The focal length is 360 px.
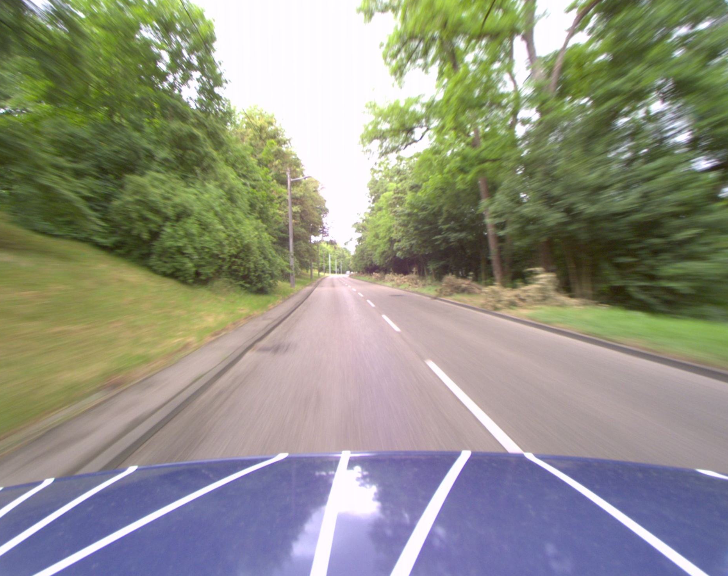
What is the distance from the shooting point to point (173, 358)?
21.1 feet

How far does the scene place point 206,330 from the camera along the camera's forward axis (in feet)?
28.4

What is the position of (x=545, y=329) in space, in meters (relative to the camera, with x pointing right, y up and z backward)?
(4.24, -0.96, -8.66)

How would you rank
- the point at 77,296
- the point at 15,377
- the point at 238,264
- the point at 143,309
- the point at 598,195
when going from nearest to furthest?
the point at 15,377 < the point at 77,296 < the point at 143,309 < the point at 598,195 < the point at 238,264

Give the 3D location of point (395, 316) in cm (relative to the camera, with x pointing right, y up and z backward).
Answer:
(106, -98, -1265)

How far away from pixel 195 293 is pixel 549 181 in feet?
42.7

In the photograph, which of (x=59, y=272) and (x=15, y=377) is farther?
(x=59, y=272)

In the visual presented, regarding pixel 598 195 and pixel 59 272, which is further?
pixel 598 195

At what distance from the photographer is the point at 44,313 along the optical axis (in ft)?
20.7

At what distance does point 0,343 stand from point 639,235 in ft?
48.8

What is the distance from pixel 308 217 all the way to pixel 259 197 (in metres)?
25.4

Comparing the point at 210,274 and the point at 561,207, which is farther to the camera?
the point at 210,274

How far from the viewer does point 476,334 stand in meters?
8.97

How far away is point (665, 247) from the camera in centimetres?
1019

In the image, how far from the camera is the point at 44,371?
15.2 ft

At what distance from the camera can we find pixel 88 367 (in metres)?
5.16

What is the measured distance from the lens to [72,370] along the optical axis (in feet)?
16.0

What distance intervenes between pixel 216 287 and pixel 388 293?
12.8 meters

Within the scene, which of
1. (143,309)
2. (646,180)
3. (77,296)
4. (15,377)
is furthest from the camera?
(646,180)

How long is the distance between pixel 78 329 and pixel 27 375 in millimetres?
2056

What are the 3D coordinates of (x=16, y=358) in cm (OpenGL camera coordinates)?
(-481, -97, -470)

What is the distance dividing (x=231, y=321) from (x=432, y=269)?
68.6 feet

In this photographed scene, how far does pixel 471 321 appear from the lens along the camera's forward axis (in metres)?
11.0
